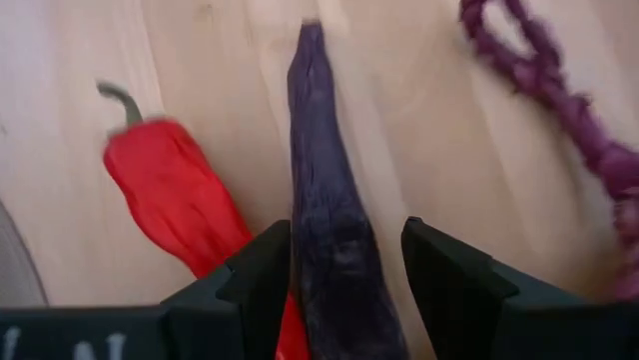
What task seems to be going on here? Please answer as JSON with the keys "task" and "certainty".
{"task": "possibly reaching to pick up the long dark purple item", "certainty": "medium"}
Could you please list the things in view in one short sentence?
A red chili pepper, a long dark purple item, a knobbly reddish-purple item, part of a grey object and black gripper jaws are seen over a light wooden surface.
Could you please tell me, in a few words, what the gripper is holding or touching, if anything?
No clear grip; a dark purple item lies between the open jaws.
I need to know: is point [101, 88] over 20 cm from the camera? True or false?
False
